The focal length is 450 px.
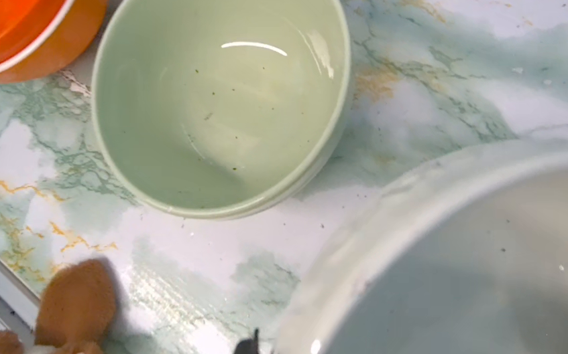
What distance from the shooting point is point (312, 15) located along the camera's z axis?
200 mm

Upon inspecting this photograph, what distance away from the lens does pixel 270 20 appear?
218mm

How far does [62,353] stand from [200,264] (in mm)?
70

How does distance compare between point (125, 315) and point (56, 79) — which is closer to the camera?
point (125, 315)

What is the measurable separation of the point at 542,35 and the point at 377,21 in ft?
0.252

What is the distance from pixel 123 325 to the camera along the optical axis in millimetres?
237

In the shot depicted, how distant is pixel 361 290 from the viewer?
0.074 m

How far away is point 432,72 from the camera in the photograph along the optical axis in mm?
224

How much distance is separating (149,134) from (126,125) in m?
0.014

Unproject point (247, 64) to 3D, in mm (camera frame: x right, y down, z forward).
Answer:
(-19, -57, 233)

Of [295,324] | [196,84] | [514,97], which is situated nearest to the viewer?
[295,324]

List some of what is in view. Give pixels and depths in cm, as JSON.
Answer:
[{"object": "sage green bowl", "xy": [221, 72], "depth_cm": 23.6}]

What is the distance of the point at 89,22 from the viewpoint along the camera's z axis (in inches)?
9.30

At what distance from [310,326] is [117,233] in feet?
0.638

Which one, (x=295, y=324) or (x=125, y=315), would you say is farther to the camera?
(x=125, y=315)

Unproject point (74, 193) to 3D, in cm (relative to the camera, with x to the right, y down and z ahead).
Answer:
(-12.1, 0.8, 25.8)

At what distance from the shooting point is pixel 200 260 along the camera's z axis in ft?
0.765

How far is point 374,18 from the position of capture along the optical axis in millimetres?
235
